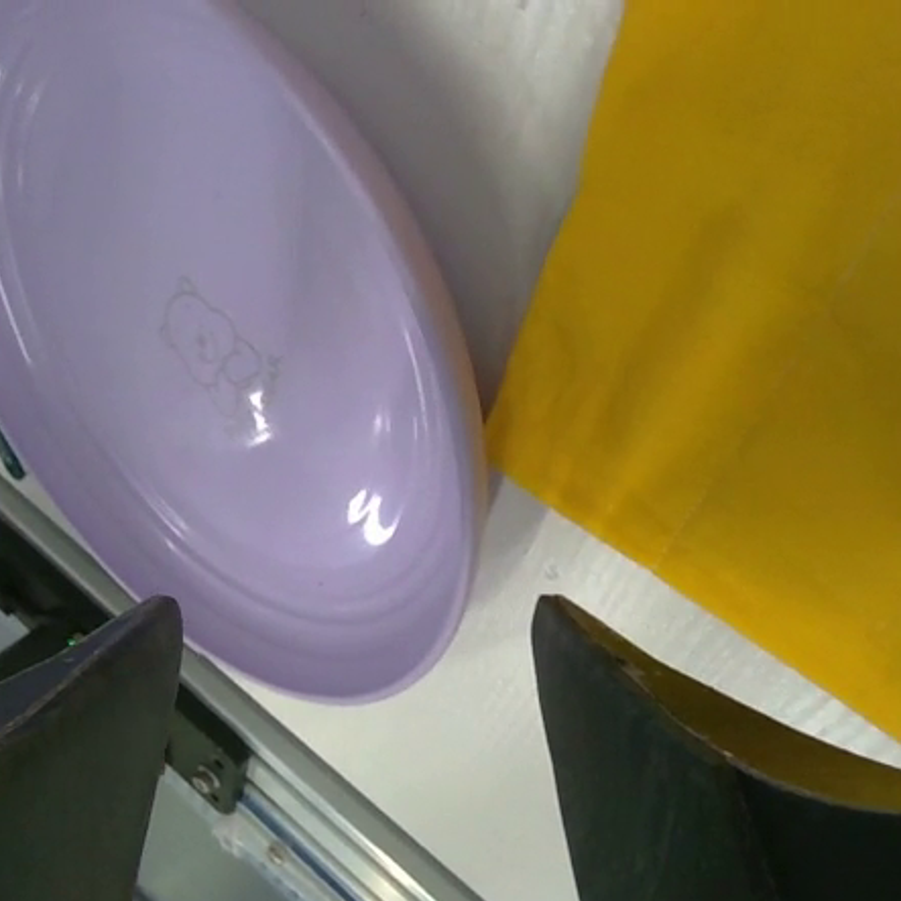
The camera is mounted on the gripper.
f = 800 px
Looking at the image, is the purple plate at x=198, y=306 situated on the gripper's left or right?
left
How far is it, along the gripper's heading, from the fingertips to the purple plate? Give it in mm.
approx. 93 mm
